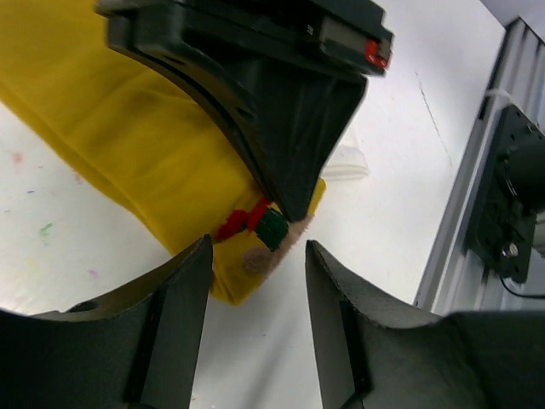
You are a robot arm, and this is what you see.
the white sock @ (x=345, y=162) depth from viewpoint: 0.246 m
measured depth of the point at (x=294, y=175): 0.160 m
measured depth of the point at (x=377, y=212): 0.254 m
